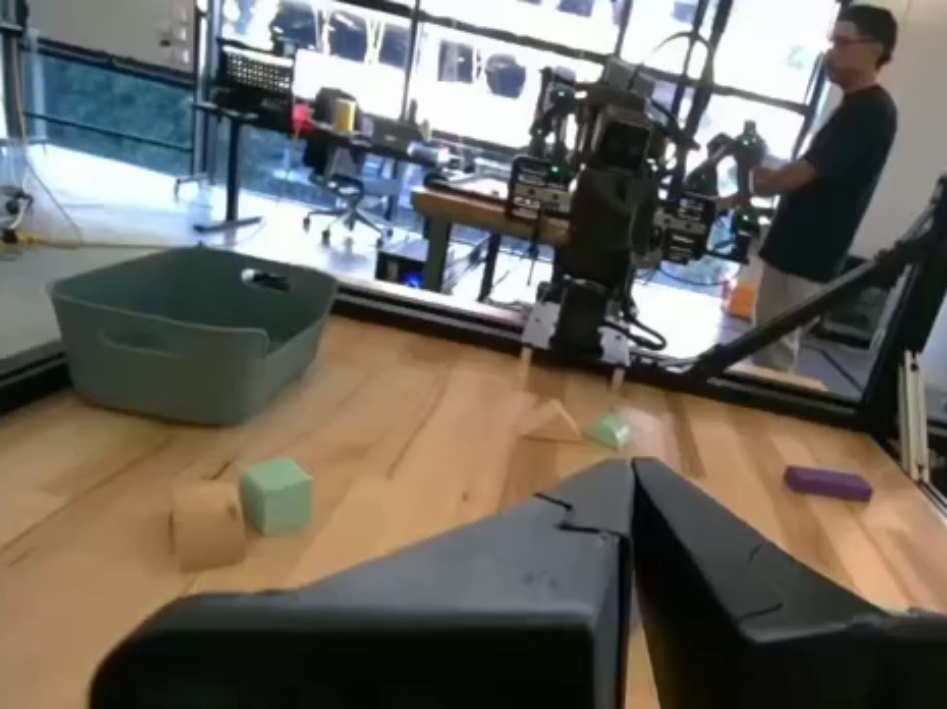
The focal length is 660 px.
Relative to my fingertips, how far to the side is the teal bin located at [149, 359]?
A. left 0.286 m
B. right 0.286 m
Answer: A
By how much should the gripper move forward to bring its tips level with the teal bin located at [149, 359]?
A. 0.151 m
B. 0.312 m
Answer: B
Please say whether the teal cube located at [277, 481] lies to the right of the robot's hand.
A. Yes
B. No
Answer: B
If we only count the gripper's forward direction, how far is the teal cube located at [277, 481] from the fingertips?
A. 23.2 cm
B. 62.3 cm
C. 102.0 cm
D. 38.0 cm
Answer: A
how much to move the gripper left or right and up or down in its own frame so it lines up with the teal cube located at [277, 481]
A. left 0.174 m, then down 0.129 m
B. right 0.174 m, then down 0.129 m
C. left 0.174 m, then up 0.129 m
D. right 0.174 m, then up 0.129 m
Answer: A
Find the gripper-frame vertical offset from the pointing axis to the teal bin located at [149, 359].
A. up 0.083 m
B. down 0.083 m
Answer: B
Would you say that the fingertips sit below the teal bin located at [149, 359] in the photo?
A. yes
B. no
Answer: A
